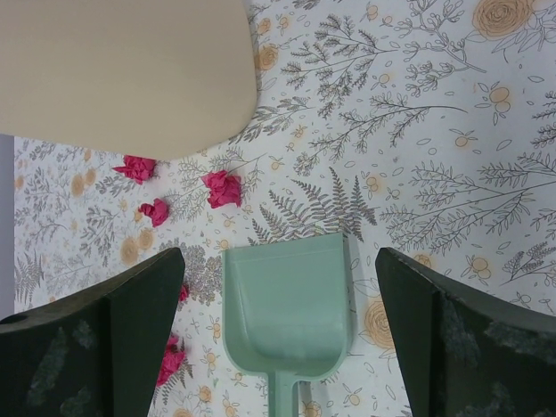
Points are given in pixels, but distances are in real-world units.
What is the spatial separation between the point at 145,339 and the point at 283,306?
0.831ft

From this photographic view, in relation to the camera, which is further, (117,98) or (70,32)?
(117,98)

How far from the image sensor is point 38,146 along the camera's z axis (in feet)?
2.21

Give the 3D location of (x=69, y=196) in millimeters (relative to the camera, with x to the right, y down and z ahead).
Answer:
(-358, -20, 597)

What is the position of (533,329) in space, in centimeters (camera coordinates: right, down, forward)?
(4.7, 2.2, 6.2)

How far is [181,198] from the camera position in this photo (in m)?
0.45

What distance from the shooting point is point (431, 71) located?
0.29 m

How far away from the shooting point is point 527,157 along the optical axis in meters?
0.25

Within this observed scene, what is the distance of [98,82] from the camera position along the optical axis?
0.824 ft

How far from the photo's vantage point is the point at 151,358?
116 mm

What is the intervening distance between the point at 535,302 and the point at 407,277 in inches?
7.73

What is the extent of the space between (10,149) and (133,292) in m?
0.88

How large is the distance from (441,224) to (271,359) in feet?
0.69

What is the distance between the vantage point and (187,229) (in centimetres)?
43.5

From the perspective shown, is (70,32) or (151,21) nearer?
(70,32)

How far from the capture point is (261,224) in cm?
37.5

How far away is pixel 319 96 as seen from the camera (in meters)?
0.35

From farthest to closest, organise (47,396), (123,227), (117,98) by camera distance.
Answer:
(123,227)
(117,98)
(47,396)

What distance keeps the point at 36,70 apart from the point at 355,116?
24.9cm

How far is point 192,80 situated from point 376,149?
0.17 meters

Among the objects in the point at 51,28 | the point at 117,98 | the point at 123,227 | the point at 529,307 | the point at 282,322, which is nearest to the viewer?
the point at 51,28

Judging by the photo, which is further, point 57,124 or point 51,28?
point 57,124

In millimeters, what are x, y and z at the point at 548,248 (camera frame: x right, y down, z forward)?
(191, 28, 241)
